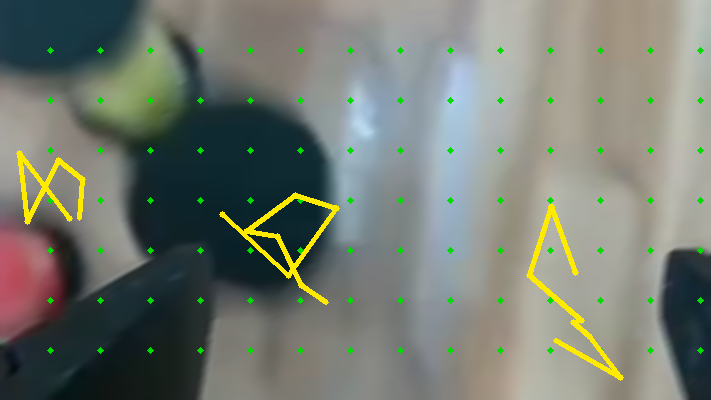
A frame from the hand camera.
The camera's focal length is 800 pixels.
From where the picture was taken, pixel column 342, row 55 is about 11in away.
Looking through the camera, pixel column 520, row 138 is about 11in away.
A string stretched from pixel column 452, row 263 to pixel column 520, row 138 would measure 2in.
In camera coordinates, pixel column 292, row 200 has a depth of 7in.
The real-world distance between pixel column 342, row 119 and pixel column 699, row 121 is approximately 5in.
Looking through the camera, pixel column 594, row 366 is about 11in away.
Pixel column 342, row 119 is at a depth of 11in.
